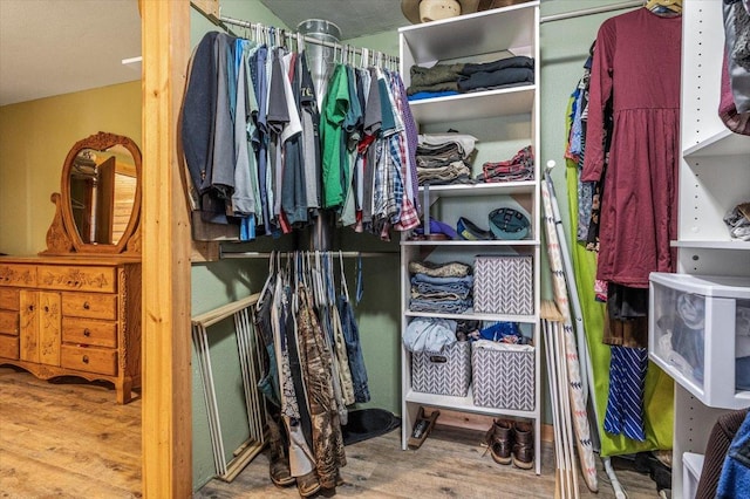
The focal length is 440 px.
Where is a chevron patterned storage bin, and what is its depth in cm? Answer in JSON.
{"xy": [503, 375], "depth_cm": 197.1}
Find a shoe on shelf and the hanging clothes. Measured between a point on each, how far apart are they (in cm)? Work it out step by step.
Shoe on shelf: pixel (523, 445), depth ≈ 195.9 cm
Hanging clothes: pixel (635, 144), depth ≈ 150.1 cm
Offset in the image plane ≈ 125.8 cm
Depth offset = 195.9 - 150.1 = 45.8 cm
Total distance = sqrt(offset in the image plane^2 + depth offset^2) = sqrt(125.8^2 + 45.8^2) = 133.9 cm
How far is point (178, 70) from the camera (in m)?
1.653
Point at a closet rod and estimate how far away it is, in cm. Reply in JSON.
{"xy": [304, 36], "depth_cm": 189.7}
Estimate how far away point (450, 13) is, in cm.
197.2
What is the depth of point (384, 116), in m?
1.772
